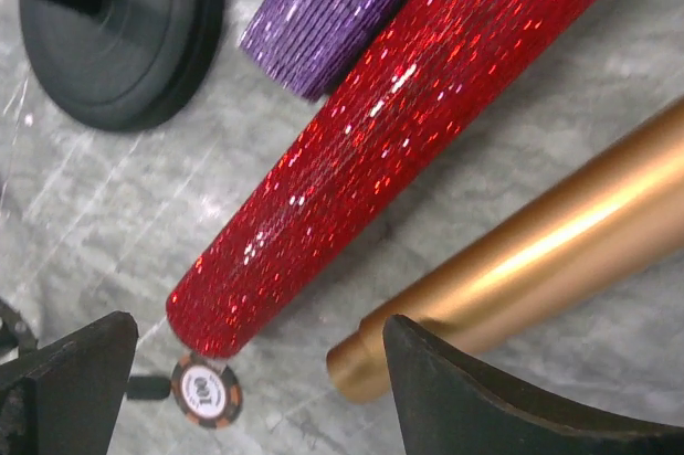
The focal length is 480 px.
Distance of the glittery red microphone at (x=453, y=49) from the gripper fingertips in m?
0.097m
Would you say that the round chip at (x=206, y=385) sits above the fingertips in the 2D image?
no
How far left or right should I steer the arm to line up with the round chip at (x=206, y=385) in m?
left by 0.029m
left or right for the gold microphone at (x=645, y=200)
right
